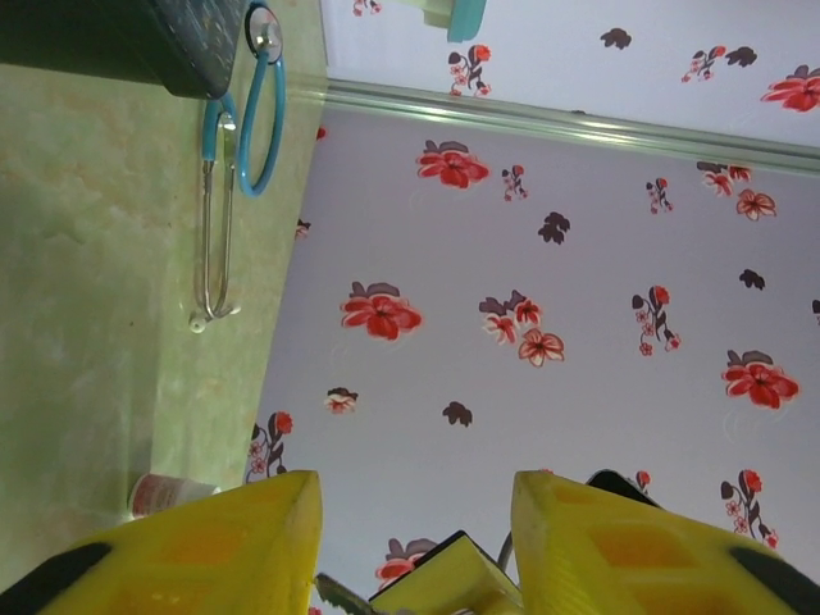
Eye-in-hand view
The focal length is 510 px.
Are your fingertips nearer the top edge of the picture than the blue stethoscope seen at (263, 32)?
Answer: No.
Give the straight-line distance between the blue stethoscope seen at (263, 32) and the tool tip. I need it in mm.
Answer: 434 mm, roughly.
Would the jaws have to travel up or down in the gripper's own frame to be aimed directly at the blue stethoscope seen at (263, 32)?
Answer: Move up.
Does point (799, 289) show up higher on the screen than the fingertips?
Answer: Yes.
